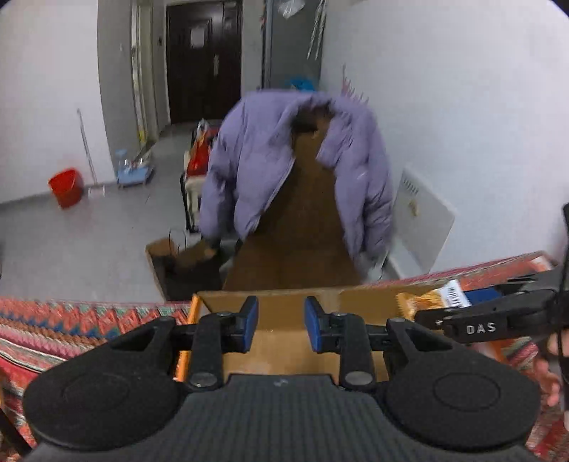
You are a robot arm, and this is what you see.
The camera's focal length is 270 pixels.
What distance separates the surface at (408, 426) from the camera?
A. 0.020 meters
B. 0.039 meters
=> B.
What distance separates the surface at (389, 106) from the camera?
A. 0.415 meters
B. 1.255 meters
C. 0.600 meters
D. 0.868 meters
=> B.
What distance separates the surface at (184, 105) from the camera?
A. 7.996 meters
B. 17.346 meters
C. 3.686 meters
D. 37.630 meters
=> C.
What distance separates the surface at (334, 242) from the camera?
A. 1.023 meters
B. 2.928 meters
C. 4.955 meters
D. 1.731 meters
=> A.
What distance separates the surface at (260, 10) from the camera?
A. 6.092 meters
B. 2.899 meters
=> B.
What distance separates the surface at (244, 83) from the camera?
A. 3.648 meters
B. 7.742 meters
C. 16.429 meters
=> A.
